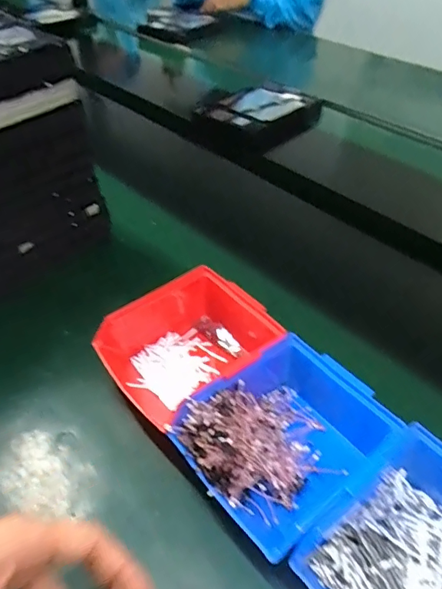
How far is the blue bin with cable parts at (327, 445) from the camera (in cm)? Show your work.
Edge pixels: (335, 374), (216, 501)
True span ≈ 14.1 cm
Span in pixels = √((335 − 216)² + (501 − 374)²) = 174 px
Focal length ≈ 470 px
Depth = focal length × true span / span in pixels = 470 × 14.1 / 174 = 38.1 cm
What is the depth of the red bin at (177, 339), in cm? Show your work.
Edge pixels: (120, 391), (244, 290)
True span ≈ 15.1 cm
Span in pixels = √((244 − 120)² + (391 − 290)²) = 160 px
Depth = focal length × true span / span in pixels = 470 × 15.1 / 160 = 44.4 cm
